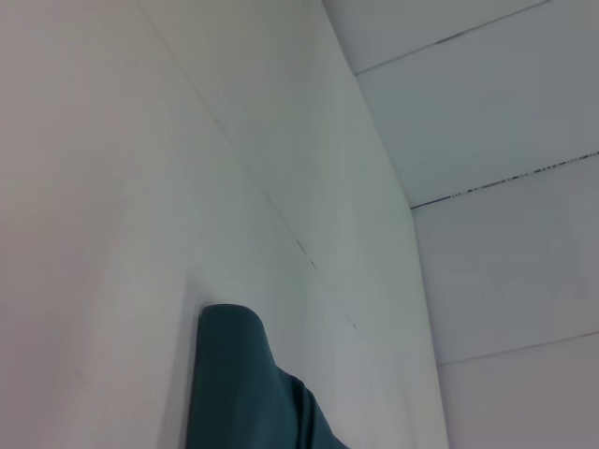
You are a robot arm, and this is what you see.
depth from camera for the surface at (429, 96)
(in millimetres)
1053
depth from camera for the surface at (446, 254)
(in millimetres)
1163
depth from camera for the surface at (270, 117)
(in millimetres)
528
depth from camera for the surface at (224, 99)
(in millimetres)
432
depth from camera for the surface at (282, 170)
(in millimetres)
515
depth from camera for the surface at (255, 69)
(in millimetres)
523
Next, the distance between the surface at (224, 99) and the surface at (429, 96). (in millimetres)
705
